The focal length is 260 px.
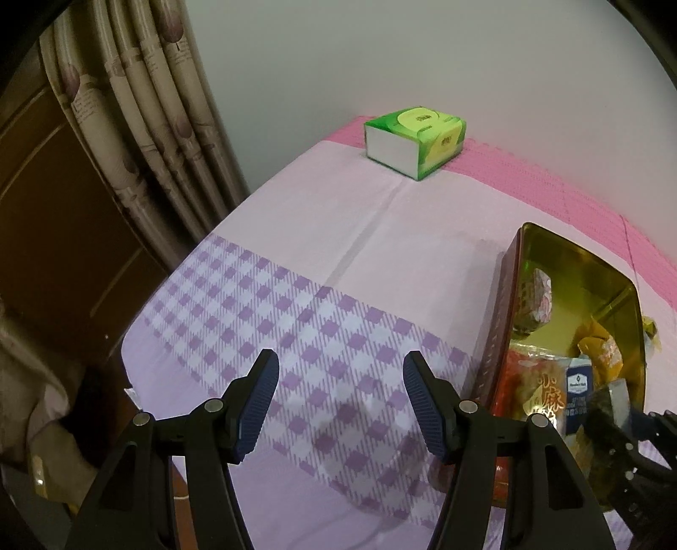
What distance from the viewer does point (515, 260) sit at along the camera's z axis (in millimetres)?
181

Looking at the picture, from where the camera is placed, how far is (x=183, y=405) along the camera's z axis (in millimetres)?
183

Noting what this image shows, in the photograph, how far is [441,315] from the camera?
0.676ft

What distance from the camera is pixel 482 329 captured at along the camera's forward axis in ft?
0.640

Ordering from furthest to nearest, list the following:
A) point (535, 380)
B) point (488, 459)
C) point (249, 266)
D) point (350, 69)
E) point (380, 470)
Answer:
point (350, 69) > point (249, 266) > point (380, 470) > point (535, 380) > point (488, 459)

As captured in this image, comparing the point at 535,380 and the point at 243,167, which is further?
the point at 243,167

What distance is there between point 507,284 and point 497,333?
46mm

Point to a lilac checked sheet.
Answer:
(262, 304)

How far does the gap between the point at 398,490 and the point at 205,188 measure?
945mm

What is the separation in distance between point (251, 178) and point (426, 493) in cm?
98.4

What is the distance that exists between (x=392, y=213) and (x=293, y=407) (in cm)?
22.1

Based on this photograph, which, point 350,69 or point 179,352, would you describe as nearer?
point 179,352

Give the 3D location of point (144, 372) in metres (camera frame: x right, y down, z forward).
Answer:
(-0.199, 0.088, 0.201)

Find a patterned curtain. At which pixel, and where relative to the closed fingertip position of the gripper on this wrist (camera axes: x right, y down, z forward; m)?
[139, 139], offset (-0.550, -0.439, 0.337)

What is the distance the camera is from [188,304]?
241mm

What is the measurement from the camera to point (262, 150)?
0.716 meters

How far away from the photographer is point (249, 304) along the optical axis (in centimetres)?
23.3

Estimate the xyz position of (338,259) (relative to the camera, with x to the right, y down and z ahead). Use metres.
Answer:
(-0.001, -0.026, 0.250)

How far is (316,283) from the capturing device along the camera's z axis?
238 mm
